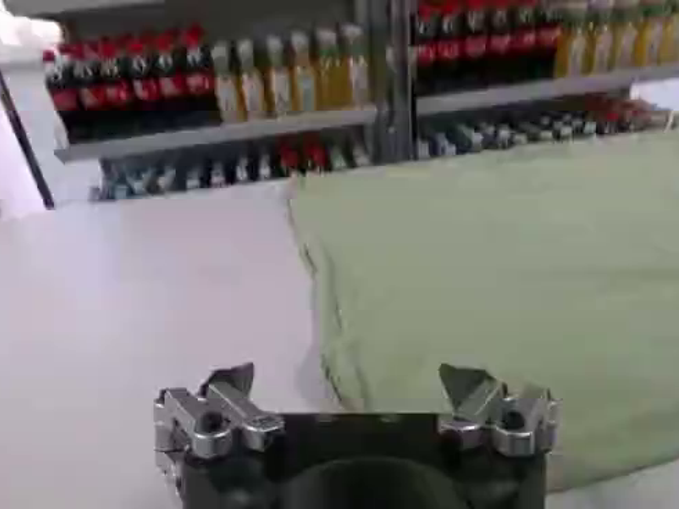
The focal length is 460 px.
**Question:** How far is the surface at (192,168) from me, looking through this camera?
**Answer:** Approx. 1412 mm.

**Question:** How much distance separates the camera from the surface at (350,274)?
**Answer:** Approx. 395 mm.

**Question:** Determine whether the surface at (574,435) is located at a distance greater than 300 mm from the camera.
**Answer:** No.

**Question:** Between the surface at (255,335) and the surface at (368,213), which is further from where the shot was taken?
**Answer:** The surface at (368,213).

**Question:** Would you say the surface at (159,69) sits under 3000 mm away from the camera?
**Answer:** Yes.

**Question:** Straight-line distance, the surface at (574,435) to the surface at (255,335)?
**Answer:** Approx. 210 mm.

**Question:** Need depth of the surface at (156,64) from the camera.
**Answer:** Approx. 1166 mm.

